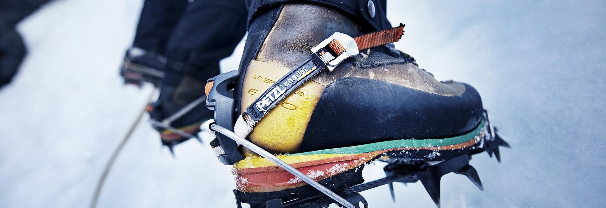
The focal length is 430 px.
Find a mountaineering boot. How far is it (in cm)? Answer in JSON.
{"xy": [175, 103], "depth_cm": 106.3}
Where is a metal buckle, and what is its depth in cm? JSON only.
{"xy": [343, 43], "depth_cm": 45.8}
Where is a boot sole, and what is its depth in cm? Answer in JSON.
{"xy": [347, 162], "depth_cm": 46.8}
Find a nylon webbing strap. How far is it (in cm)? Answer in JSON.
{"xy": [311, 69], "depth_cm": 44.9}
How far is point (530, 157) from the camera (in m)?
0.642
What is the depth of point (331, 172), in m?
0.464
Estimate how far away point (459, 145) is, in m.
0.546
